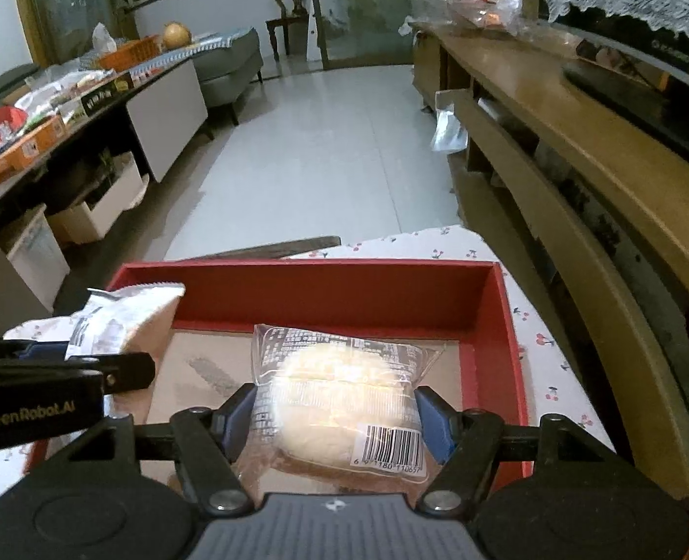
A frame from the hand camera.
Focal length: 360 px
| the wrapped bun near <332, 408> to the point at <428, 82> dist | 1.245 metres |
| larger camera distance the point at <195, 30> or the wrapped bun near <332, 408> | the point at <195, 30> |
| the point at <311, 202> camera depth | 0.949 metres |
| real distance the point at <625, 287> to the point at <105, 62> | 1.875 metres |
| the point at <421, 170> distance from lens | 1.015 metres |
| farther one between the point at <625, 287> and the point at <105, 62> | the point at <105, 62> |
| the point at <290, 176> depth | 1.068 metres |
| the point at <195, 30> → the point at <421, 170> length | 3.145 metres |
